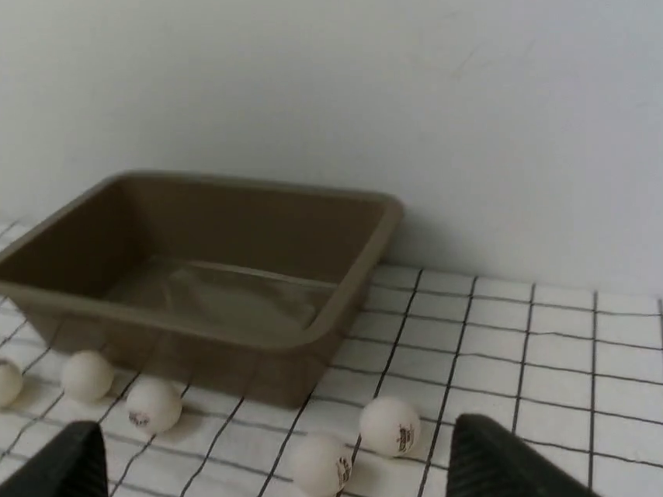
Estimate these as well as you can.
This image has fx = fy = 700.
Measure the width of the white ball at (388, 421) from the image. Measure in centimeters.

For the white ball at (388, 421), the width is 4.0 centimetres.

